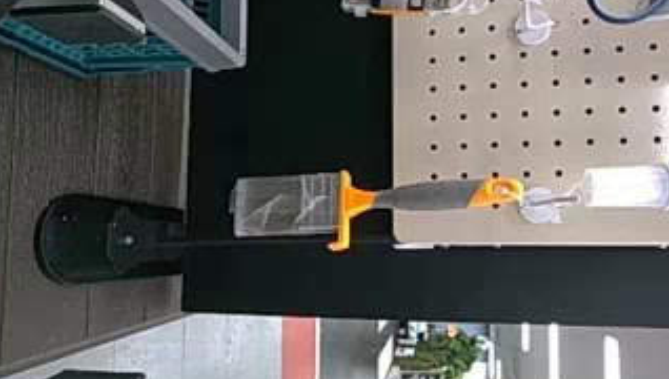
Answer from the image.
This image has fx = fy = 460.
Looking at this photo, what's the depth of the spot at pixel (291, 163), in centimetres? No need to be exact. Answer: 53
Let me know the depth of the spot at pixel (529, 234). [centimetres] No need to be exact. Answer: 41
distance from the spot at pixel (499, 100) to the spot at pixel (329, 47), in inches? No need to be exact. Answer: 8
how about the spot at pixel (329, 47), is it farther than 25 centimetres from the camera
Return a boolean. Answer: True
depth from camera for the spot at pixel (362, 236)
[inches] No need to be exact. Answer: 18
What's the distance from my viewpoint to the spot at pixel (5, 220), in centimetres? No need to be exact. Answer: 35
